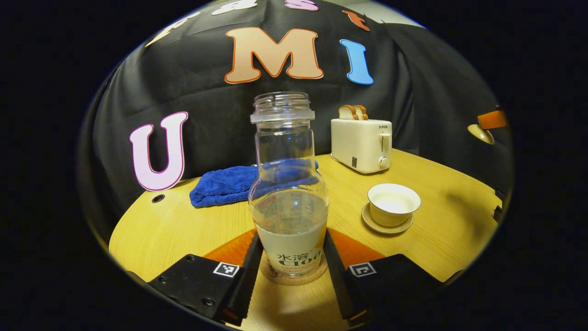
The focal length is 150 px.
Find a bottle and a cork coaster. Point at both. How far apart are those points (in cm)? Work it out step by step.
Bottle: at (288, 194), depth: about 8.7 cm
Cork coaster: at (272, 275), depth: about 12.1 cm
Difference across the image: about 11.9 cm
Depth difference = 12.1 - 8.7 = 3.4 cm
Straight-line distance = sqrt(difference across the image^2 + depth difference^2) = sqrt(11.9^2 + 3.4^2) = 12.4 cm
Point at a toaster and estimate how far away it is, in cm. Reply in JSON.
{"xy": [360, 137], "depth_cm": 34.0}
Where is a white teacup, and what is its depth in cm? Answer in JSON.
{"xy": [395, 201], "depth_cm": 18.2}
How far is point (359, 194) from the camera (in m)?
0.284
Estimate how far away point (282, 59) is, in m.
0.350
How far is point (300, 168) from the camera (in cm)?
8.8
